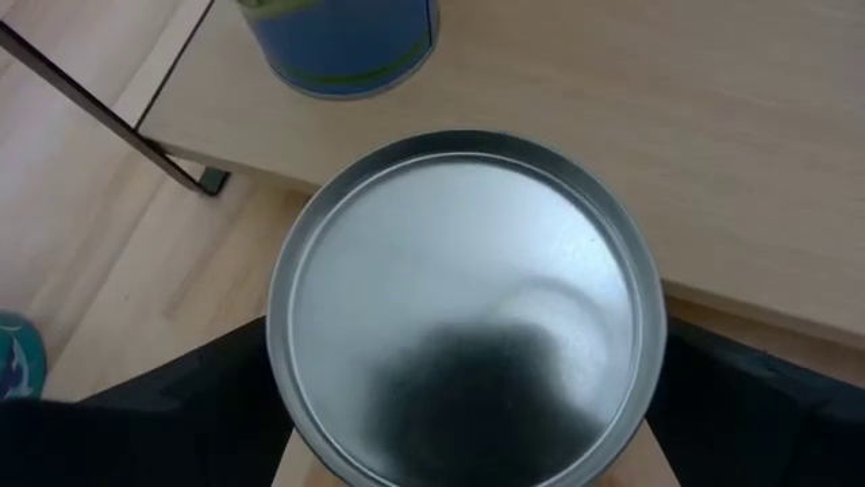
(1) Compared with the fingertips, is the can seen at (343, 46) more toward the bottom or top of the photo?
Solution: Top.
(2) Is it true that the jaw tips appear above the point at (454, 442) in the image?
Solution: Yes.
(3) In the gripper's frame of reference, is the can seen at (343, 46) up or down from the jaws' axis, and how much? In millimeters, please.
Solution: 68 millimeters up.
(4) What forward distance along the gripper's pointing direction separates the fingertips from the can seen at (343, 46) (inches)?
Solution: 2 inches.
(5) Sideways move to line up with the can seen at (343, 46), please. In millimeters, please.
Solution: 39 millimeters left.
